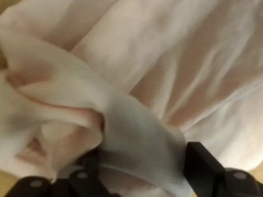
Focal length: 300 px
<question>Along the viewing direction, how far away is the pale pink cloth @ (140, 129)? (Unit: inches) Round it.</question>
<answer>6</answer>
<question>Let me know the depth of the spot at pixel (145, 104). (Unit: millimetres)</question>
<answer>186</answer>
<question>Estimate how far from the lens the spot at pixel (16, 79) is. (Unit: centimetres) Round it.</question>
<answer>15</answer>
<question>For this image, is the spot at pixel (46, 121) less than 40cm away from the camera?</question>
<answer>Yes</answer>
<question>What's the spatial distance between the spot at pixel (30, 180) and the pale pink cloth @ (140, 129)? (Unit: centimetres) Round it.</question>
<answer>6</answer>
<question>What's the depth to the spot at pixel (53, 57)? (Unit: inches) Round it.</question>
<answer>6</answer>
